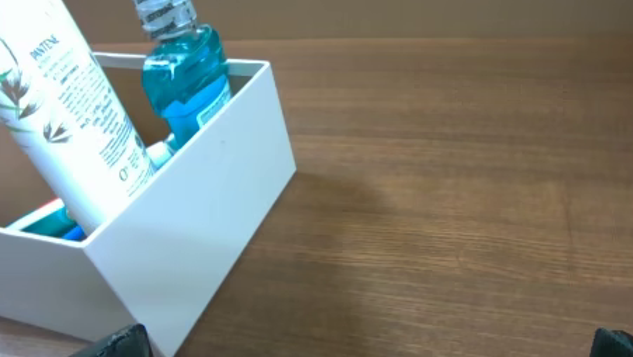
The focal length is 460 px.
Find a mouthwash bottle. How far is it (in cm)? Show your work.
Pixel: (185, 69)
Edge pixels: (143, 65), (220, 45)
Apparent span = sqrt((220 - 143)^2 + (65 - 45)^2) = 80 px
True span ≈ 5.1 cm
Distance from the camera = focal length * true span / apparent span = 460 * 5.1 / 80 = 29.3 cm
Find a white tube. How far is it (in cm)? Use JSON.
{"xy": [11, 37], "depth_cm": 18.0}
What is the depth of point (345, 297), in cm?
29.3
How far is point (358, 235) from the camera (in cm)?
33.4
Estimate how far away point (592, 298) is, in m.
0.278
